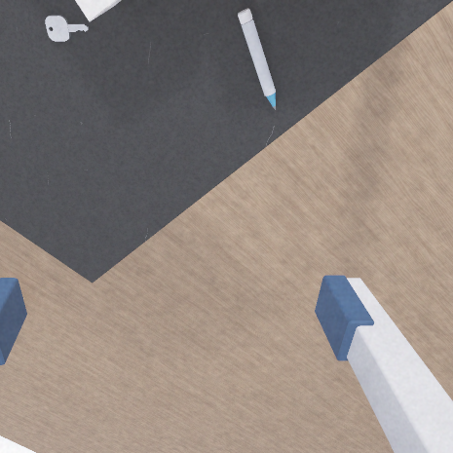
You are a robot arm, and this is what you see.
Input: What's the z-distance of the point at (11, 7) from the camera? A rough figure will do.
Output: 35 centimetres
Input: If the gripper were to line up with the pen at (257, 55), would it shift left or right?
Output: Right
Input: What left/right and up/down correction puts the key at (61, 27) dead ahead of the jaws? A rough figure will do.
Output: 10 centimetres to the left / 6 centimetres up
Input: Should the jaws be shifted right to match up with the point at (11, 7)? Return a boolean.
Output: False
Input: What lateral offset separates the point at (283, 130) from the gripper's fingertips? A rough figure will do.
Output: 11 centimetres to the right
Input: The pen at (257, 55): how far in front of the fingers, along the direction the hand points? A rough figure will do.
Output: 27 centimetres
